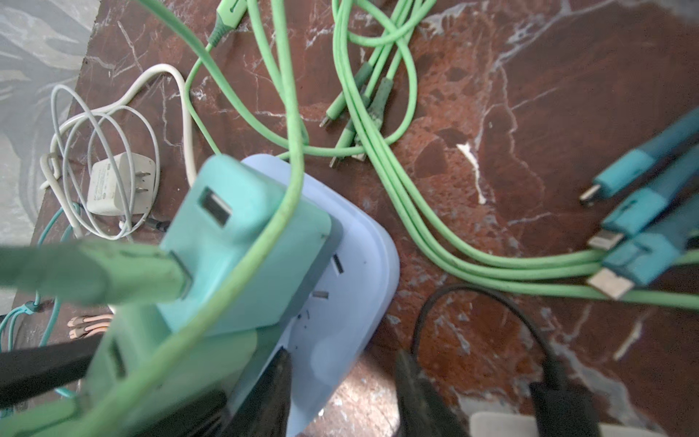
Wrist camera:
**What vertical jog, in the gripper's own frame, puts the fingertips in line with the socket at pixel (340, 302)?**
up: 2.0 cm

**Distance the end effector must still advance to draw even with the socket at pixel (340, 302)?**
approx. 0.8 cm

